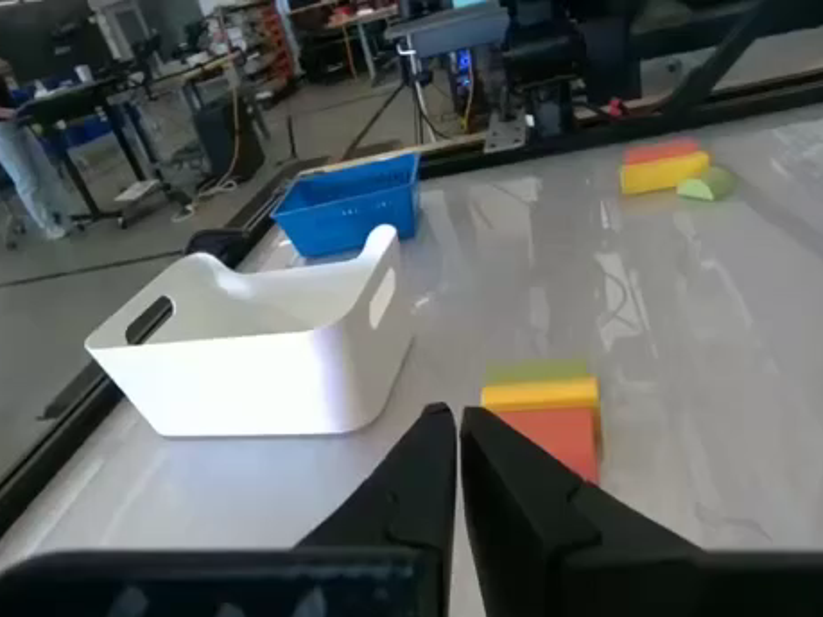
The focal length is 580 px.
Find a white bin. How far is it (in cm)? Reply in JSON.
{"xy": [269, 359], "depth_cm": 34.4}
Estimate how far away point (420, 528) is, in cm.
6.1
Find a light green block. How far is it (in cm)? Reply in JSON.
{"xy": [712, 185], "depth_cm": 44.8}
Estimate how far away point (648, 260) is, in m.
0.410
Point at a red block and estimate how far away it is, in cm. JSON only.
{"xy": [556, 427], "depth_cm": 26.7}
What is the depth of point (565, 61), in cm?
65.1
